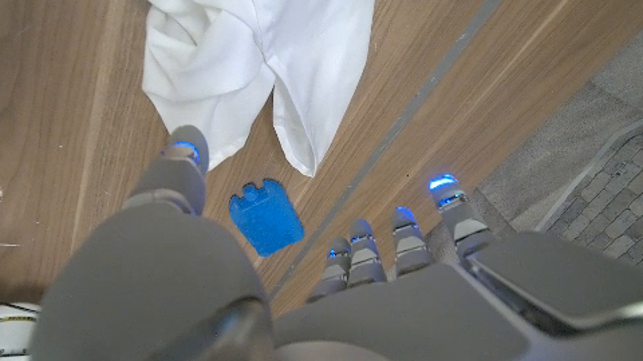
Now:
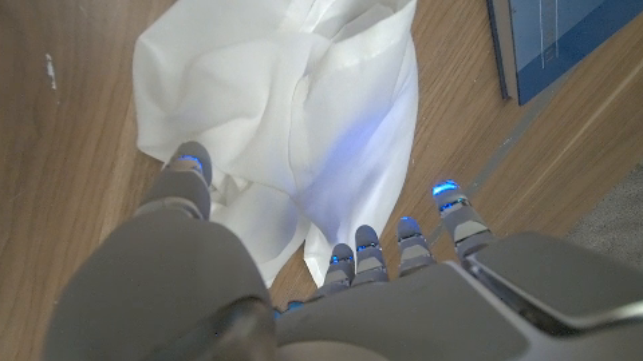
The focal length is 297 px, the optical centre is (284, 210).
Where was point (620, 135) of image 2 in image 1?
[572, 45]
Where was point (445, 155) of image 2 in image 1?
[405, 43]
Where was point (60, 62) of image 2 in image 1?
out of view
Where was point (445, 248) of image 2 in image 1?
[405, 143]
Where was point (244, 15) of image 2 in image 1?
out of view
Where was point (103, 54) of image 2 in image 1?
out of view
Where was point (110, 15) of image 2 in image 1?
out of view
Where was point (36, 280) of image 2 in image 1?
[44, 120]
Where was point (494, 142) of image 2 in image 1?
[452, 35]
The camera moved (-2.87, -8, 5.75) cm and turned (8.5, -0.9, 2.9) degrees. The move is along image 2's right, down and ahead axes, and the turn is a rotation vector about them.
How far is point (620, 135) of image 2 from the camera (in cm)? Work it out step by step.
Same point in image 1: (572, 45)
Lens distortion: small, but non-square pixels can throw off triangulation
Depth ≈ 37.4 cm
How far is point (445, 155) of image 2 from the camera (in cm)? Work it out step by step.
Same point in image 1: (405, 43)
Lens distortion: small, but non-square pixels can throw off triangulation
Depth ≈ 30.8 cm
